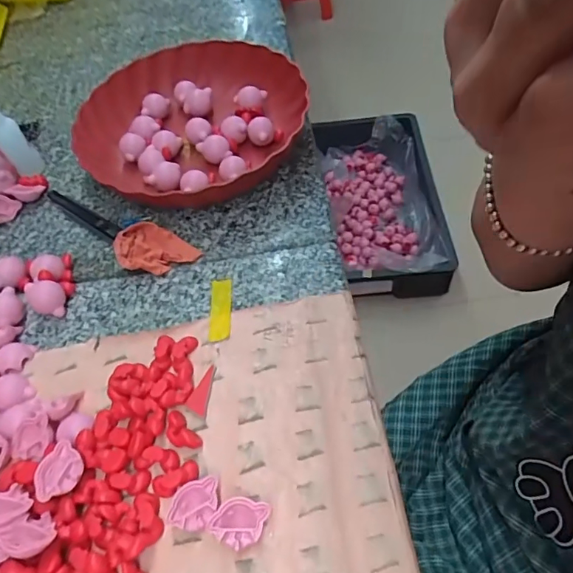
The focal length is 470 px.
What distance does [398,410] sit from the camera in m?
0.43

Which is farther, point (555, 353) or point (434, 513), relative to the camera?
point (434, 513)

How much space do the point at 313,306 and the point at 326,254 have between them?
0.190 feet

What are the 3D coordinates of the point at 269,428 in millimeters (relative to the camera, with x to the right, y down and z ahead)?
(-12, 100, 331)

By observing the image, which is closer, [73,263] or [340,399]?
[340,399]

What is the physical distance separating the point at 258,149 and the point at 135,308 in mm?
225

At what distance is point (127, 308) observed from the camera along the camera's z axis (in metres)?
0.41

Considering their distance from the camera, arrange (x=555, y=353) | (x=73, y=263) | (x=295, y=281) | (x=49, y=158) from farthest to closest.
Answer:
(x=49, y=158), (x=73, y=263), (x=295, y=281), (x=555, y=353)

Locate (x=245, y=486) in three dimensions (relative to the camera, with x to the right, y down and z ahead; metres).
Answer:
(-0.027, 0.133, 0.313)

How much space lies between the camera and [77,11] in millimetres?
797

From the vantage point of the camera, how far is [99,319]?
41.1 cm

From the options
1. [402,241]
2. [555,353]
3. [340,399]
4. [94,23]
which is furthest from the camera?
[402,241]

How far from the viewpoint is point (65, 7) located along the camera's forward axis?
822mm

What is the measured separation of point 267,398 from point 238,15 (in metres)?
0.62

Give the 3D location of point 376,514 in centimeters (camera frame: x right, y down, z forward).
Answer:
(5.6, 14.3, 29.6)

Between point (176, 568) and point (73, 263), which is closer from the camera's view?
point (176, 568)

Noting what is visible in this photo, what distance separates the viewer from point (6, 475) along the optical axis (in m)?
0.33

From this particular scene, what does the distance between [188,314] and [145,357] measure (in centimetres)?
5.1

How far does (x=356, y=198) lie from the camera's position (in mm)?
1406

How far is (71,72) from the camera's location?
0.68 metres

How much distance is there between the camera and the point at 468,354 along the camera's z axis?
437 millimetres

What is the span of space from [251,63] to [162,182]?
194 mm

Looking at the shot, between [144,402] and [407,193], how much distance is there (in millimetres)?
1217
